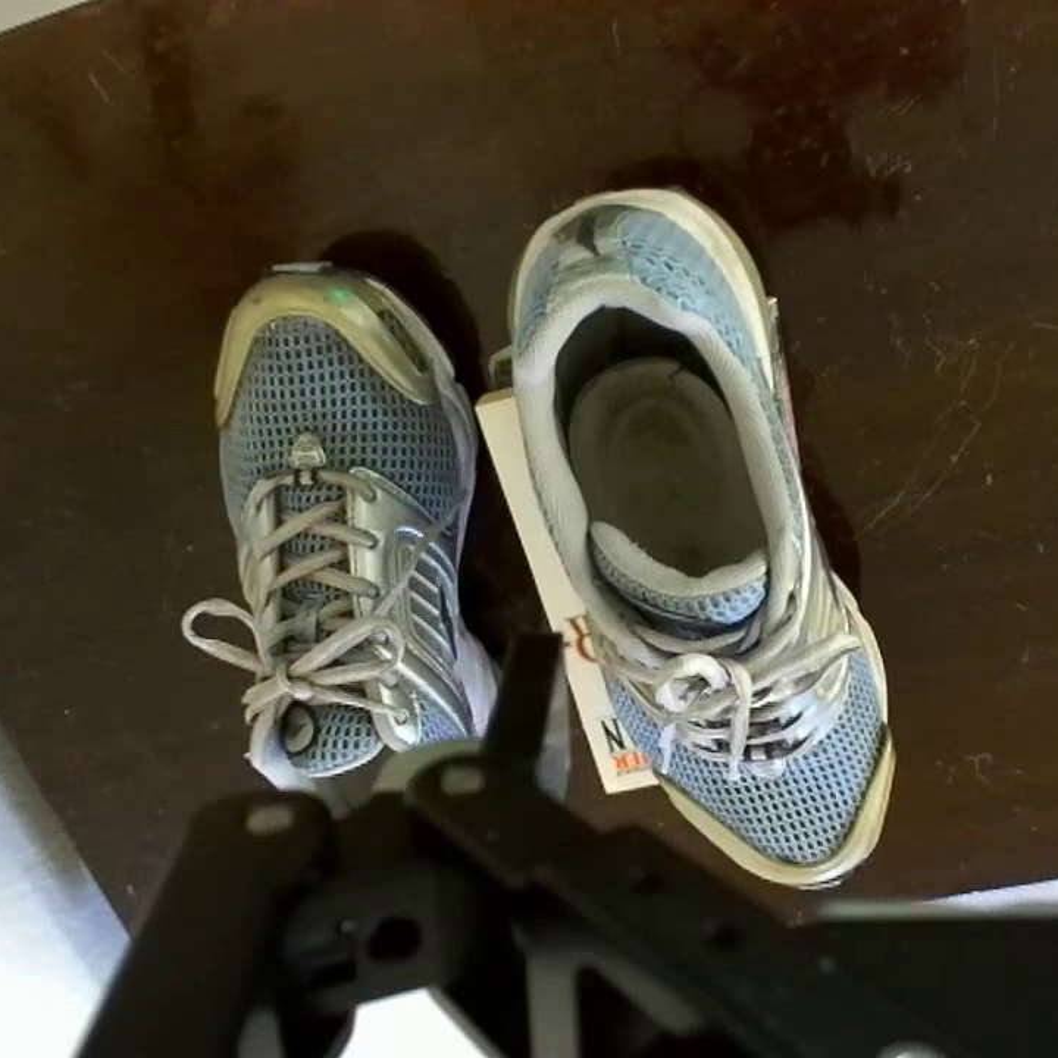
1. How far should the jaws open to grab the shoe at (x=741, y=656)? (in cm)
It's about 7.3 cm across.
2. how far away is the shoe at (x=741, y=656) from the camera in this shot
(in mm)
About 321 mm.
